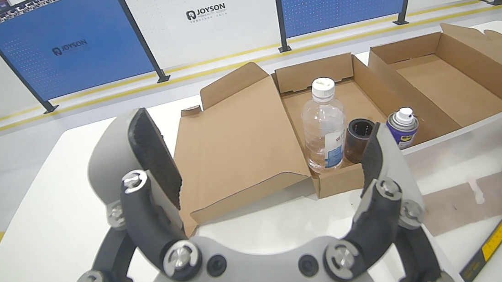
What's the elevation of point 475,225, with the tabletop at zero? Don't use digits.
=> Zero inches.
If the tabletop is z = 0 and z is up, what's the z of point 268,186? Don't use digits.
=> Three inches.
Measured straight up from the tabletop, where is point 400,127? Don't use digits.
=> Four inches.
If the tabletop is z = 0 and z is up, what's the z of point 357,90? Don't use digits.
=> Zero inches.
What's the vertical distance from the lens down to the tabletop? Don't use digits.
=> Fourteen inches.
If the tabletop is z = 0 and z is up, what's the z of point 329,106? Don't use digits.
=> Six inches.
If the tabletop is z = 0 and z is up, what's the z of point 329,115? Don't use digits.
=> Six inches.
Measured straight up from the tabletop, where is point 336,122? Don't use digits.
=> Five inches.
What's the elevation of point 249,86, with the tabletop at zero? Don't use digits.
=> Two inches.
